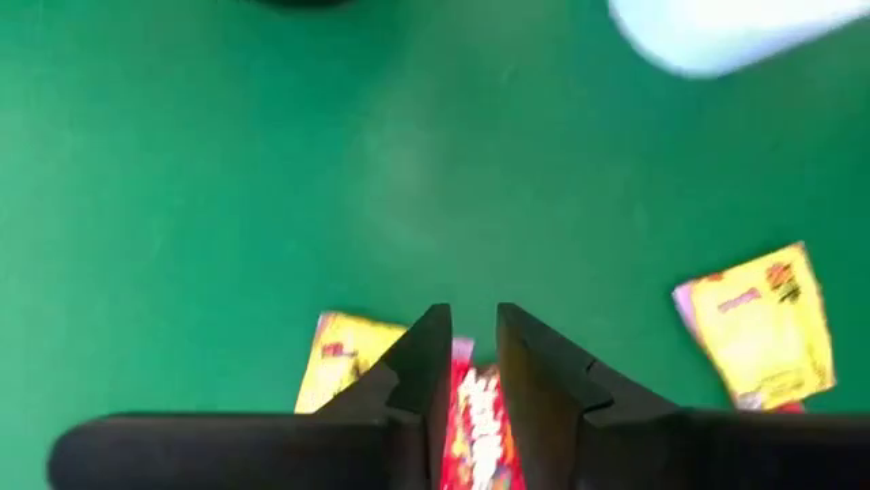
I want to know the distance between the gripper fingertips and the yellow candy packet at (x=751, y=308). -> 194 mm
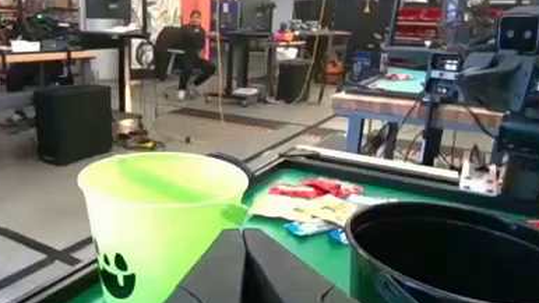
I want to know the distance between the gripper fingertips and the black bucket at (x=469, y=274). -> 294 mm
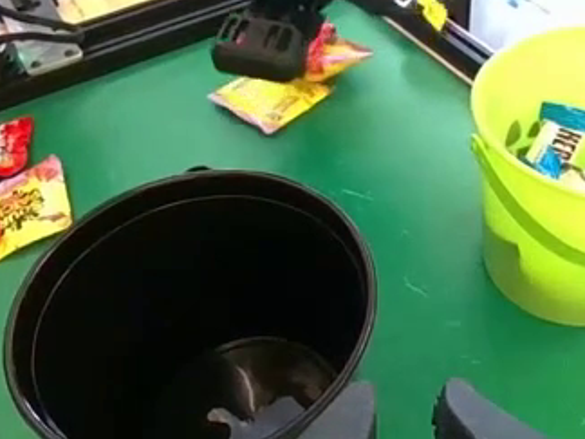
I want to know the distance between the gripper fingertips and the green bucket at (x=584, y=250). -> 199 mm
